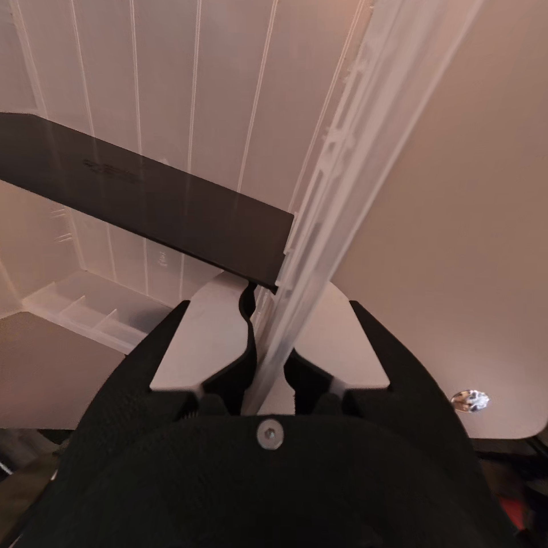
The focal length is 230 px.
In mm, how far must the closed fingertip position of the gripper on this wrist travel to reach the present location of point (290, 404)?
218

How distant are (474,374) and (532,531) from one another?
138.4 cm

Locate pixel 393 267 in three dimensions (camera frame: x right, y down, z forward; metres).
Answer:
(0.100, -0.005, 0.194)

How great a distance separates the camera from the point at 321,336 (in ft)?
0.26

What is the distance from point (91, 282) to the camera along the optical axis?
220mm

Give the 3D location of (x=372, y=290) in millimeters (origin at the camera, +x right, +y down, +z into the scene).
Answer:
(88, 15, 205)

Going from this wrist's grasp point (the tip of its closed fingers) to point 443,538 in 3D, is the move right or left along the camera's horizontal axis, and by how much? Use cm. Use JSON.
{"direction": "right", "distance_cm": 2.9}

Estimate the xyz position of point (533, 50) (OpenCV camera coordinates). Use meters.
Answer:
(0.146, -0.126, 0.129)

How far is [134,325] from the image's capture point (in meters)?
0.21

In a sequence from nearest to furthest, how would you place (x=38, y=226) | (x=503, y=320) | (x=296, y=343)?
1. (x=296, y=343)
2. (x=38, y=226)
3. (x=503, y=320)

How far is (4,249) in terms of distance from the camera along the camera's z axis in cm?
16.1

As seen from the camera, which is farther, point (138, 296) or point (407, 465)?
point (138, 296)

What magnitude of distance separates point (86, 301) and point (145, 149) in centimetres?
14.3

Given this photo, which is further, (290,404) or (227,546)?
(290,404)

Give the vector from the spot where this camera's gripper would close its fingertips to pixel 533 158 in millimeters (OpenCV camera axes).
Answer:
(171, -69, 5)

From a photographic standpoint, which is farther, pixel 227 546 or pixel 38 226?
pixel 38 226

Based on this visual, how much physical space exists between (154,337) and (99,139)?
175mm

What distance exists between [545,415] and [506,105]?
0.998 ft

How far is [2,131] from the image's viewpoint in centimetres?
13.2

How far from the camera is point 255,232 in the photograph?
4.93 inches

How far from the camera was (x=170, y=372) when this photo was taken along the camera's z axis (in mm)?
67

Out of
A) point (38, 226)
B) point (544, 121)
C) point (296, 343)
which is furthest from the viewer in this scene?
point (38, 226)

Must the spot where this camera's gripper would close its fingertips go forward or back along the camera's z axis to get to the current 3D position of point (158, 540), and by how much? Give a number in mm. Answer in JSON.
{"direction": "back", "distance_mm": 108}

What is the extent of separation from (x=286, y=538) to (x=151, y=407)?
1.60 inches

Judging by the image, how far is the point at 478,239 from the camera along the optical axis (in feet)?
0.58

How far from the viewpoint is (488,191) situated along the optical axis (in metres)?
0.16

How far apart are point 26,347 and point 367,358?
0.43 metres
